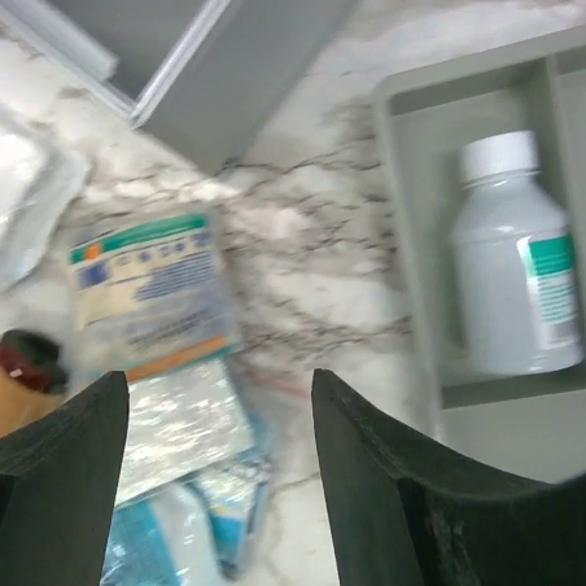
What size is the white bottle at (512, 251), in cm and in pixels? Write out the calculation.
True size ≈ 9.9 cm
Opposite edges: (496, 136), (529, 372)
Size in the image = sqrt((529 - 496)^2 + (372 - 136)^2) = 238 px
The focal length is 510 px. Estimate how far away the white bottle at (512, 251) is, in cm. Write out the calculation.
Distance from the camera = focal length * true size / size in the image = 510 * 9.9 / 238 = 21.2 cm
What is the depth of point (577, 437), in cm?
24.7
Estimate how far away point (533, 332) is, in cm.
20.6
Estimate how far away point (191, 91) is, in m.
0.164
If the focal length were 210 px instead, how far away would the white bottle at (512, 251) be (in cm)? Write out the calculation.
Distance from the camera = focal length * true size / size in the image = 210 * 9.9 / 238 = 8.7 cm
